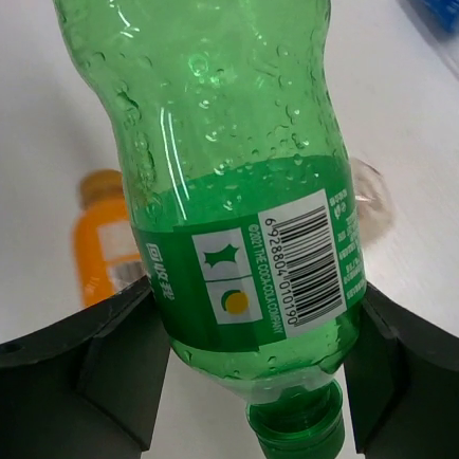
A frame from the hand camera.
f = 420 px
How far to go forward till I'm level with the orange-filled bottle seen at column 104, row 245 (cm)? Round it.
8
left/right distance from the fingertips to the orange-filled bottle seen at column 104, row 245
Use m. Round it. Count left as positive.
+0.11
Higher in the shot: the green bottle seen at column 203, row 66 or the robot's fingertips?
the green bottle seen at column 203, row 66
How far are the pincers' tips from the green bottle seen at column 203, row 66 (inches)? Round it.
3
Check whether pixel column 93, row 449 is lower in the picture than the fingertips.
yes
